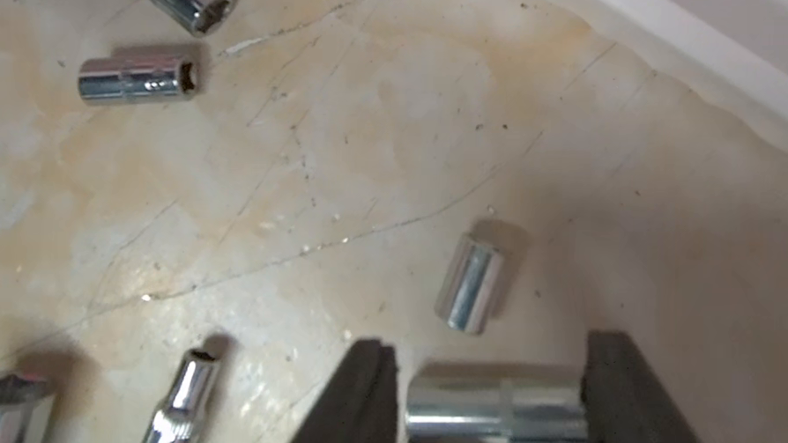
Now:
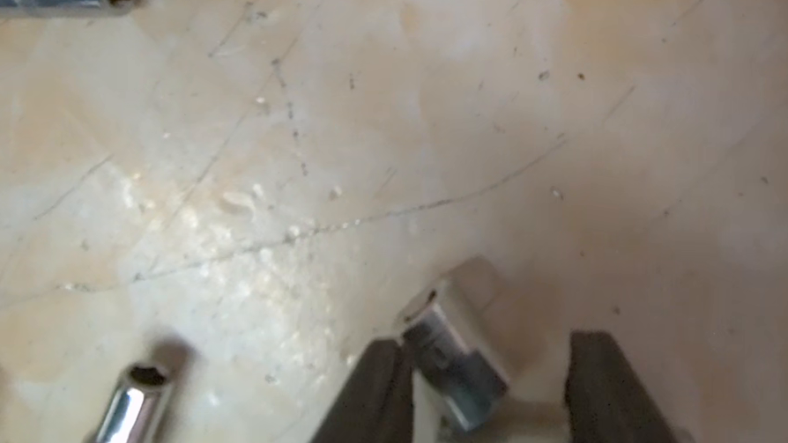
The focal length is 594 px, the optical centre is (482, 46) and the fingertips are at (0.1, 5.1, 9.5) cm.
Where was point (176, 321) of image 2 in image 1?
[222, 317]
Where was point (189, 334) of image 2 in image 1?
[231, 327]
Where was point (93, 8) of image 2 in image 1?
[171, 95]
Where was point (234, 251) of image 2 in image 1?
[265, 264]
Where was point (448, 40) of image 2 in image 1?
[412, 106]
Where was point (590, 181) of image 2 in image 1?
[514, 200]
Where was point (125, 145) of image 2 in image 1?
[187, 192]
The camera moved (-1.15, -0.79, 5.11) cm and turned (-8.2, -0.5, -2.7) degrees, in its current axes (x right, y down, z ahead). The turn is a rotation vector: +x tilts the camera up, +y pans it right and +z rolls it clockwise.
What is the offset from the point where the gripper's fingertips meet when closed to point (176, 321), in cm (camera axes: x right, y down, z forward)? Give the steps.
Match in image 1: (222, 317)
Lens distortion: small
Without the rotation = (222, 317) rotated by (8.2, 0.5, 2.7) degrees = (231, 208)
Shift in y = 208 - 321 = -113 px
Pixels from centre = 208 - 46 = 162 px
Depth = (focal length * move down - pixels from centre * move ahead) / shift = (594 * (-0.79) - 162 * 5.11) / (-113) = (-469.26 - 827.82) / (-113) = -1297.08 / (-113) = 11.5 cm
Right of the camera ~ -6.0 cm
Down from the camera ~ 5.0 cm
Offset = (right, down, depth) - fingertips = (-6.0, 5.0, 11.5) - (0.1, 5.1, 9.5) = (-6.1, -0.1, 2.0) cm
If I closed now, would that point be between the fingertips? no
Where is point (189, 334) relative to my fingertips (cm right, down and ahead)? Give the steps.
Match in image 1: (231, 327)
Lens distortion: small
Without the rotation = (231, 327) rotated by (8.2, 0.5, 2.7) degrees = (240, 217)
Shift in y = 217 - 334 = -117 px
Pixels from centre = 217 - 46 = 171 px
Depth = (focal length * move down - pixels from centre * move ahead) / shift = (594 * (-0.79) - 171 * 5.11) / (-117) = (-469.26 - 873.81) / (-117) = -1343.07 / (-117) = 11.5 cm
Right of the camera ~ -5.7 cm
Down from the camera ~ 5.2 cm
Offset = (right, down, depth) - fingertips = (-5.7, 5.2, 11.5) - (0.1, 5.1, 9.5) = (-5.8, 0.1, 2.0) cm
If I closed now, would that point be between the fingertips? no
